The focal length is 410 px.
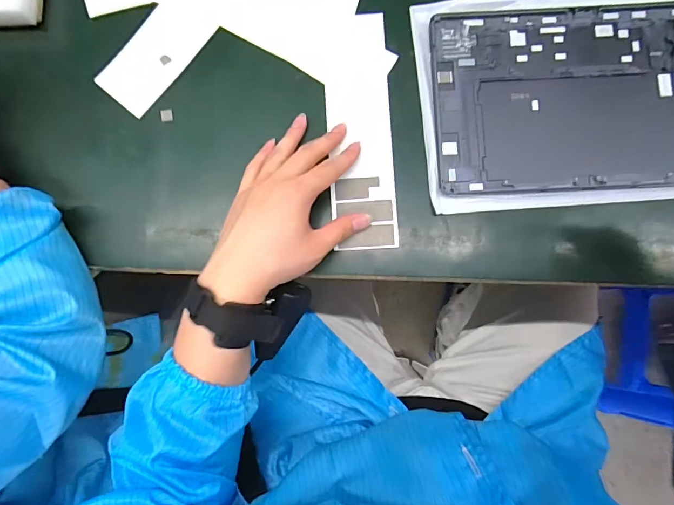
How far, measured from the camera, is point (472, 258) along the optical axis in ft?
1.146

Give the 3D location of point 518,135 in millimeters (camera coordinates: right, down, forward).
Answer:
(163, -104, 361)

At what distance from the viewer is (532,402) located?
1.463 feet

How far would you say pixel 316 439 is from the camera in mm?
415

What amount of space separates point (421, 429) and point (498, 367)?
0.241 metres

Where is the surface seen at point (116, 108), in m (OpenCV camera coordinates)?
(-0.205, -0.134, 0.391)

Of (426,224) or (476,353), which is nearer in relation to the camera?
(426,224)

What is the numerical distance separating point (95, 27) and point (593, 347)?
0.662 m

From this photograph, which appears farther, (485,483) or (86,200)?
(86,200)

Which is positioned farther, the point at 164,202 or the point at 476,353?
the point at 476,353

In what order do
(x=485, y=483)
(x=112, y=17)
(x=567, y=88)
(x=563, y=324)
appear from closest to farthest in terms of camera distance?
(x=485, y=483)
(x=567, y=88)
(x=112, y=17)
(x=563, y=324)

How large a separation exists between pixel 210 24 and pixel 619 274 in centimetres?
44.4

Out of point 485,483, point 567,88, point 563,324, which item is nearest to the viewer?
point 485,483

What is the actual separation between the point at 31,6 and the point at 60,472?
51.2 centimetres

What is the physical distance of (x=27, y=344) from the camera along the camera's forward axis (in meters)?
0.301

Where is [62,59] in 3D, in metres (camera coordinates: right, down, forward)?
(-0.261, -0.184, 0.403)

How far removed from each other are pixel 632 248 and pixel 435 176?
186mm

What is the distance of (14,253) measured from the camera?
0.317 meters

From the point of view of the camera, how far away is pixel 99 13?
15.93 inches

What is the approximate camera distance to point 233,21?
394mm

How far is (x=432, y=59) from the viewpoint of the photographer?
0.374m

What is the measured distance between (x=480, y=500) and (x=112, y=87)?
1.509ft

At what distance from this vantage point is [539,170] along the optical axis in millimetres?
356
